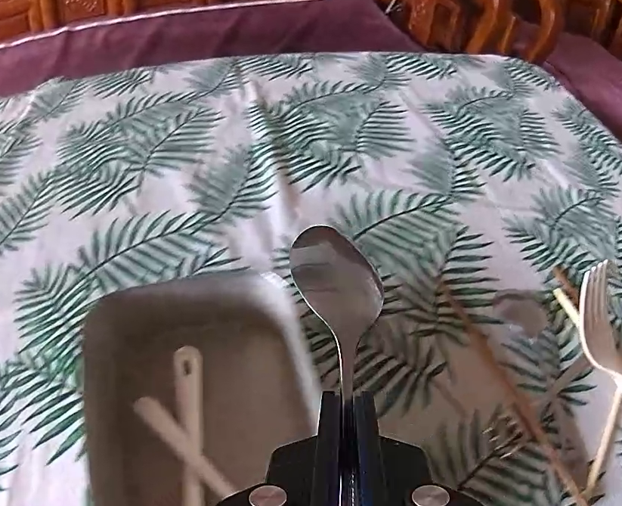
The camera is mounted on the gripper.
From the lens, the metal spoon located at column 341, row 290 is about fifteen centimetres away.
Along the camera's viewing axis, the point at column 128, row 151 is forty-three centimetres out.
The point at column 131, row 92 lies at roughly fifty-one centimetres from the camera.
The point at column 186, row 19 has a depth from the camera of ninety-four centimetres.
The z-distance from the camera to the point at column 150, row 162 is forty-two centimetres.
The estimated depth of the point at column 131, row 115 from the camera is forty-seven centimetres.
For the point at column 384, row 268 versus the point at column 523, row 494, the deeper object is the point at column 384, row 268.
